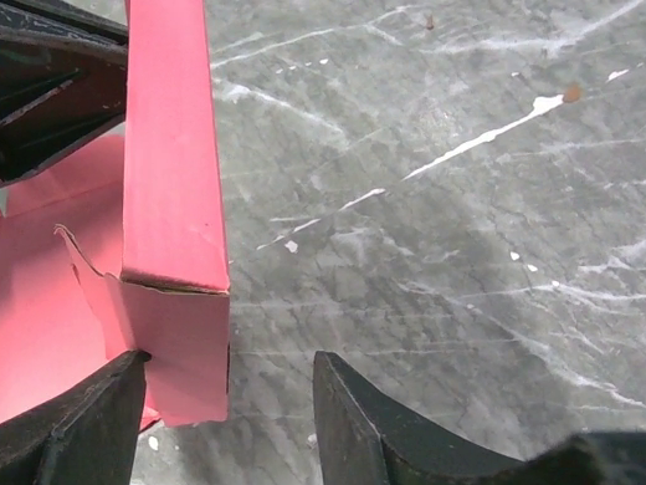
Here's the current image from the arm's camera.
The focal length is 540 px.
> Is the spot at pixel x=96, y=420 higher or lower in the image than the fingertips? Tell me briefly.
The spot at pixel x=96, y=420 is lower in the image.
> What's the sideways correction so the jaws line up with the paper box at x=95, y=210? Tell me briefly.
From here, 6 cm left.
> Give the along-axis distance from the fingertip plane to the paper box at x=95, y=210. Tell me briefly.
Around 10 cm to go.
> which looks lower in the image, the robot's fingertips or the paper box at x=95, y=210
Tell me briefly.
In the image, the robot's fingertips appear lower than the paper box at x=95, y=210.
